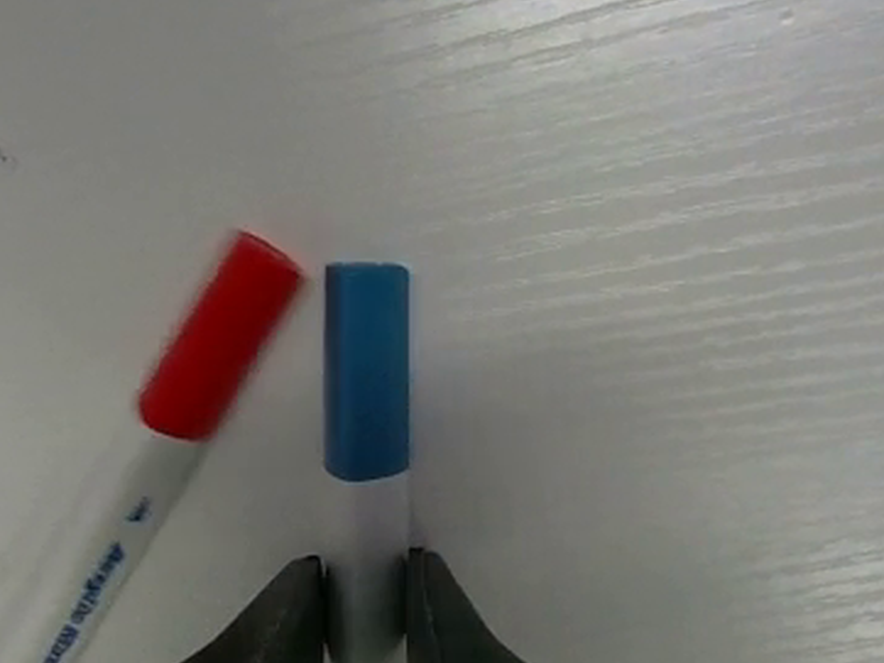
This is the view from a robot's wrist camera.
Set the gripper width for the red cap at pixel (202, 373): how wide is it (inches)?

That'd be about 0.5 in.

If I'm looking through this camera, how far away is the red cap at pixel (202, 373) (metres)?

The red cap at pixel (202, 373) sits about 0.144 m away.

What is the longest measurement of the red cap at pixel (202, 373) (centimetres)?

It's 3.3 cm long.

